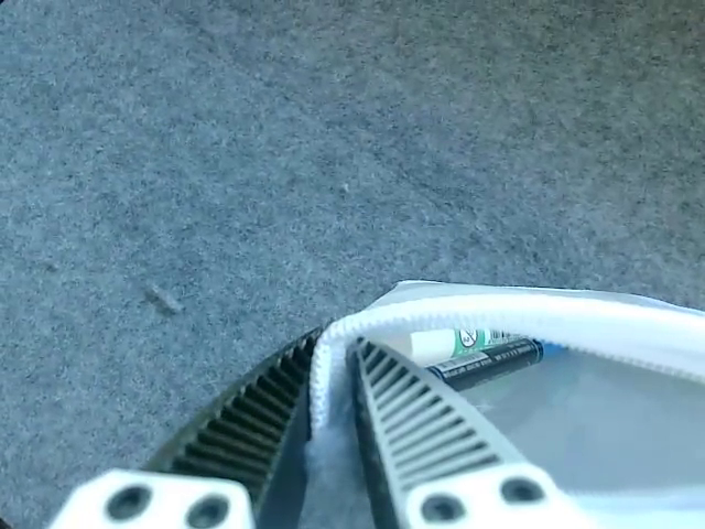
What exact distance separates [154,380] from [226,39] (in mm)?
241

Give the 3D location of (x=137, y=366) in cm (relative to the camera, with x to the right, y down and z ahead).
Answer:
(-12.9, 6.1, 29.9)

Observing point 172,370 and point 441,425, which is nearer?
point 441,425

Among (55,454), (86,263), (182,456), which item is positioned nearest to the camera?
(182,456)

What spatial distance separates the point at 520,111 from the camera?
330 mm

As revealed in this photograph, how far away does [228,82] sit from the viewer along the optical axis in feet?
1.149

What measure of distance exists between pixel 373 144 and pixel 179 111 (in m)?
0.138

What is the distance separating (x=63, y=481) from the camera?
0.284m

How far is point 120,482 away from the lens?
0.075m

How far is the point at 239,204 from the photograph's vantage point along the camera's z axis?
326 mm

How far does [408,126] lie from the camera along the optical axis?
332 mm

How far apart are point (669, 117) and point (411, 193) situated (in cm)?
17.4

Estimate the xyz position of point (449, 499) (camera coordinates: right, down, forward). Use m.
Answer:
(0.014, 0.034, 0.073)

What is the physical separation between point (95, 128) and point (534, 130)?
0.299 m

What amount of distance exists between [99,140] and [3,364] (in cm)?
15.7

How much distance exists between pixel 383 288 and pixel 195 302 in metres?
0.117

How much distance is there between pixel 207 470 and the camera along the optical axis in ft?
0.274

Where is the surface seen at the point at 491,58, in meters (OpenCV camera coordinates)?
(0.095, -0.141, 0.342)

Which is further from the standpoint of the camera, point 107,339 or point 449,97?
point 449,97

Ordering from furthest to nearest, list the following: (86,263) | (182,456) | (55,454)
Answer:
(86,263)
(55,454)
(182,456)

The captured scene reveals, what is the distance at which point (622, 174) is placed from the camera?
1.031 feet

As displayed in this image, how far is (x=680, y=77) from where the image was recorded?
0.330m

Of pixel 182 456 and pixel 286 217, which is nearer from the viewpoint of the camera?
pixel 182 456
